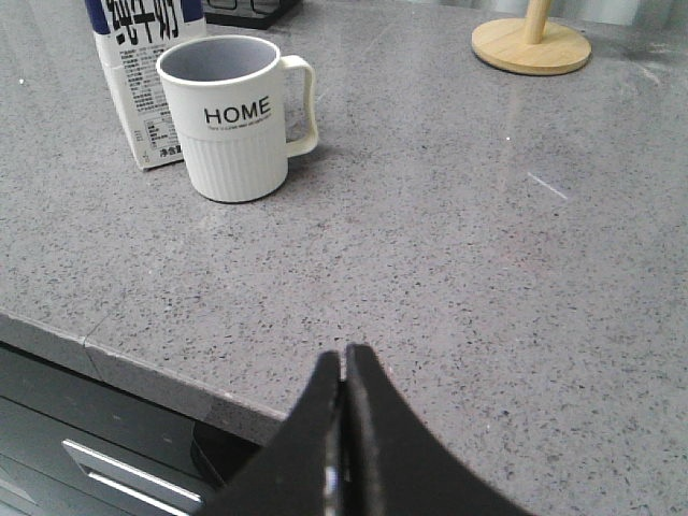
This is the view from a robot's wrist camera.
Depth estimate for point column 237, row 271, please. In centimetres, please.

34.2 centimetres

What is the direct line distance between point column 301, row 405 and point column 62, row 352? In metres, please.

0.281 metres

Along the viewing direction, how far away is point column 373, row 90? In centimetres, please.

53.0 centimetres

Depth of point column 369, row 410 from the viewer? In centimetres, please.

8.6 centimetres

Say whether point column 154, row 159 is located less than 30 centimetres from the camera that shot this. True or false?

false

